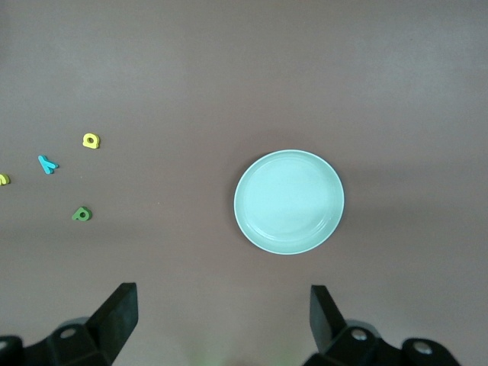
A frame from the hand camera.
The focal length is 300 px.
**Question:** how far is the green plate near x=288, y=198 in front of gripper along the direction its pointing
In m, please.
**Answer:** Approx. 0.379 metres.

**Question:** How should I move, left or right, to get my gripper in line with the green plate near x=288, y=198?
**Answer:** The answer is right.

